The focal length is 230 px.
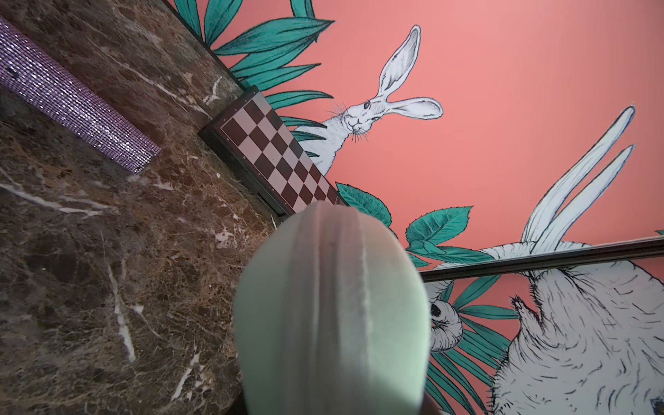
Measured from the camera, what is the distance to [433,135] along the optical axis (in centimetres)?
49.2

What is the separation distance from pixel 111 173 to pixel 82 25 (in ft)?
0.526

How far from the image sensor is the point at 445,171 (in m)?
0.559

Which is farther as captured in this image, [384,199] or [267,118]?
[384,199]

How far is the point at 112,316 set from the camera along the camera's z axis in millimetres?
211

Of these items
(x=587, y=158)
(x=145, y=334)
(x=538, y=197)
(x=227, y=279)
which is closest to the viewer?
(x=145, y=334)

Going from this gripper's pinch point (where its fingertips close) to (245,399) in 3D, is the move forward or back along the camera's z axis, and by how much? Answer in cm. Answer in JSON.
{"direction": "back", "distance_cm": 3.1}

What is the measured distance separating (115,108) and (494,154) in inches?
25.73

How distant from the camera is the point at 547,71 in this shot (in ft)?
1.244

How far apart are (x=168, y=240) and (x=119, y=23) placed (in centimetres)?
25.8

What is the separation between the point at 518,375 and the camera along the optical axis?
63.2 centimetres

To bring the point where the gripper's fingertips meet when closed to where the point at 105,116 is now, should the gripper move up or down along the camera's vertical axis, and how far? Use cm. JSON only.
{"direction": "up", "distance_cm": 12.5}

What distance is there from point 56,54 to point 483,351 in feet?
3.426

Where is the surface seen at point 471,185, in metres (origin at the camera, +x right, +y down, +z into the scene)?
(0.364, -0.037, 0.583)

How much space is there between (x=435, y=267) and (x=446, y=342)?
23.4 centimetres

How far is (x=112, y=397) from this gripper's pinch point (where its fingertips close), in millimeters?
235

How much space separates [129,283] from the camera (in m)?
0.227

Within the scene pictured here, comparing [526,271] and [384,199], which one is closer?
[384,199]

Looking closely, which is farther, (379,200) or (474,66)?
(379,200)

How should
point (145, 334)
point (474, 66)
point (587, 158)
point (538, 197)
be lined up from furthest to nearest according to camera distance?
point (538, 197) > point (587, 158) > point (474, 66) > point (145, 334)

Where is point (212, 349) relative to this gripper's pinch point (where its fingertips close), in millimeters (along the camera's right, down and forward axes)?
(-132, 110, 175)

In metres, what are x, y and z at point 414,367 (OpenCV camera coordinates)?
(0.024, 0.042, 0.063)

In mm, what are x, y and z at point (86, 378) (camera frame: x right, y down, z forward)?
(-196, 136, 190)

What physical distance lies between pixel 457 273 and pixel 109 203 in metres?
0.967

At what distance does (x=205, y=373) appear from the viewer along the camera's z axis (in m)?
0.068

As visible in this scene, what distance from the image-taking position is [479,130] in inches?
18.61

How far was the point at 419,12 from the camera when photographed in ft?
1.131
